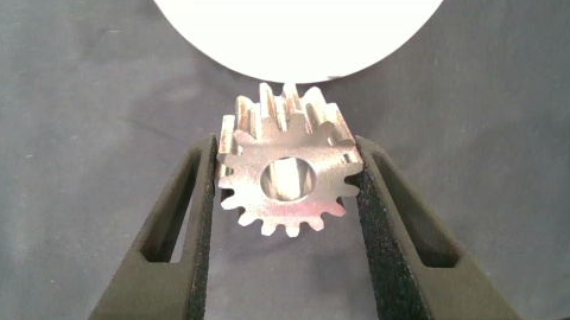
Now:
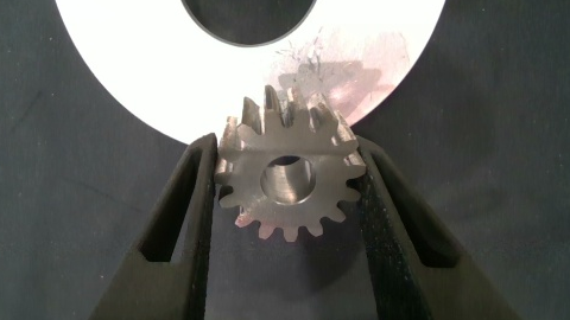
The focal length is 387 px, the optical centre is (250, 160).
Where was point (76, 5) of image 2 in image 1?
out of view
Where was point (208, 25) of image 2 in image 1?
out of view
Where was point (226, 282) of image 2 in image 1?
hidden
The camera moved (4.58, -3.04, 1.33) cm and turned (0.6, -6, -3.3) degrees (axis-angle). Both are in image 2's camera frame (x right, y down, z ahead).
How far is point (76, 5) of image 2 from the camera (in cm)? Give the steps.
Same point in image 1: out of view, so can't triangulate
Depth ~ 14.3 cm
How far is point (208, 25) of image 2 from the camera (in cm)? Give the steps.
Same point in image 1: out of view, so can't triangulate
Depth ~ 15.0 cm
